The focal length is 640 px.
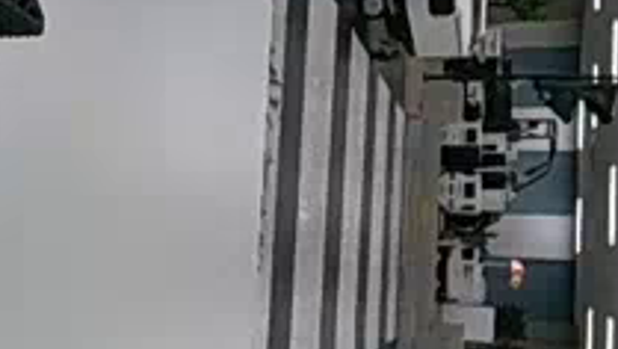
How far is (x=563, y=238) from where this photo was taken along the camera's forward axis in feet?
45.941

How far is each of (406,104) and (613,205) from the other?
17.113 feet

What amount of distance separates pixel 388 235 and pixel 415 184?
153.2cm

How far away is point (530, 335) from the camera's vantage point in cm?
1393.6

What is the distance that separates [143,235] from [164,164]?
0.055 m

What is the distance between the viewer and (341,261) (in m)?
4.054

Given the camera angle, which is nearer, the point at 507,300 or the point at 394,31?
the point at 394,31

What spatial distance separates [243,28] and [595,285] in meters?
12.139

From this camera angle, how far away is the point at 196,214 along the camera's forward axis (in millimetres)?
489

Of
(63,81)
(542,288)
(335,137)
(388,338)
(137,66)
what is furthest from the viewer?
(542,288)

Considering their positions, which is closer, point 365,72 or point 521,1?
point 365,72

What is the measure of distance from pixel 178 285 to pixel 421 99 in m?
6.440

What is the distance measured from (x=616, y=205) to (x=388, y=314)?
5.482 meters

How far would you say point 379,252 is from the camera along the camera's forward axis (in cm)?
532.6

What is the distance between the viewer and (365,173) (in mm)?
4746

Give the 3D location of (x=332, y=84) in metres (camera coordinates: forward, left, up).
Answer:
(3.831, -0.134, 0.525)

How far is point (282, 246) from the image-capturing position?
9.802ft

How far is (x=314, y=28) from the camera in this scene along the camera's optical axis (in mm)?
3450

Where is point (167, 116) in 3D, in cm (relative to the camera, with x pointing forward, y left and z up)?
(44.9, 10.0, 4.0)

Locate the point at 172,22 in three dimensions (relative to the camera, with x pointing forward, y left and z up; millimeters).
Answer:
(460, 97, 108)

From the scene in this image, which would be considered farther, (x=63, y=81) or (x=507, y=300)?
(x=507, y=300)

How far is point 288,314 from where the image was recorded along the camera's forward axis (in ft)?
10.052

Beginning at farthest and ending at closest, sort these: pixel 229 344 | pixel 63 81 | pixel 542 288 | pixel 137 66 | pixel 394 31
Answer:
pixel 542 288
pixel 394 31
pixel 229 344
pixel 137 66
pixel 63 81
